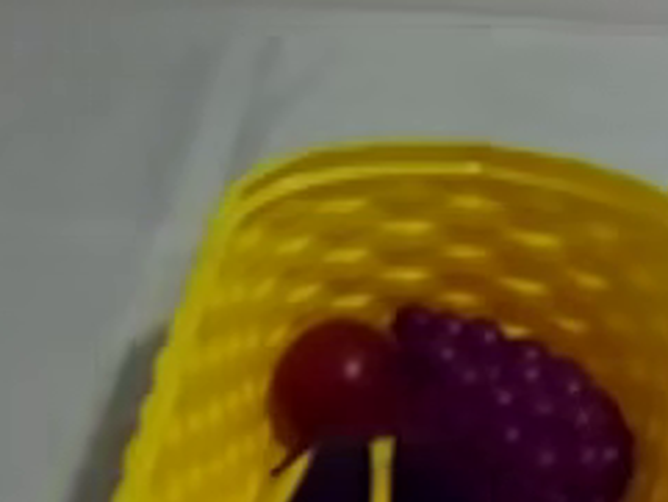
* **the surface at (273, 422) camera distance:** 41.4 cm
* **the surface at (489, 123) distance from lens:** 61.8 cm
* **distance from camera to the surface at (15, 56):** 67.6 cm
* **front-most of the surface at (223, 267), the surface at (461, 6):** the surface at (223, 267)
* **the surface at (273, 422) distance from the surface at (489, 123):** 27.3 cm
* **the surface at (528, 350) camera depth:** 41.0 cm
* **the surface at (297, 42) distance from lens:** 68.3 cm
